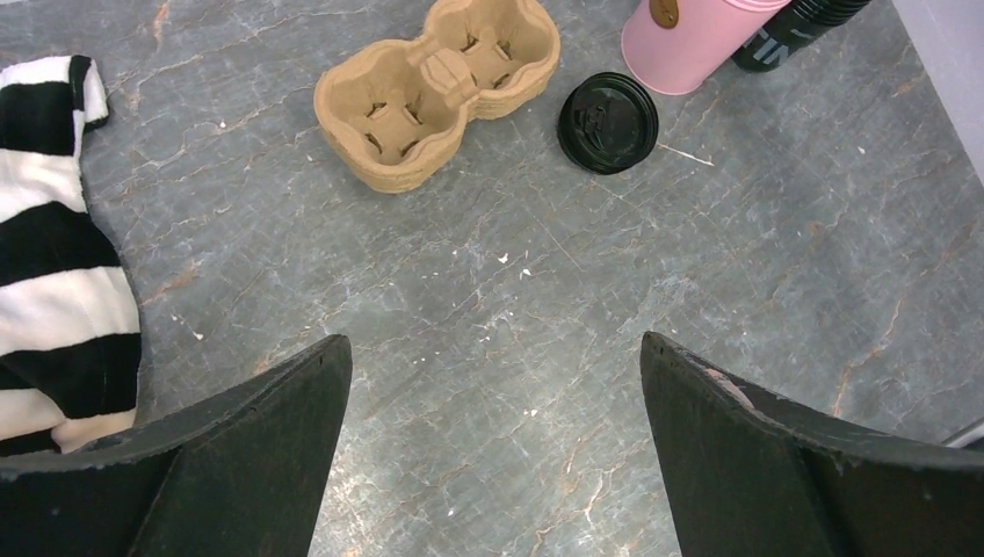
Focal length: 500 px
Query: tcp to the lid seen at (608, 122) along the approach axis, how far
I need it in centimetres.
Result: 34.4 centimetres.
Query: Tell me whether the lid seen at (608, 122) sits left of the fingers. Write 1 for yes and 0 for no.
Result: 0
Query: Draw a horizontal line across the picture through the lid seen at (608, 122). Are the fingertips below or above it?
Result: Below.
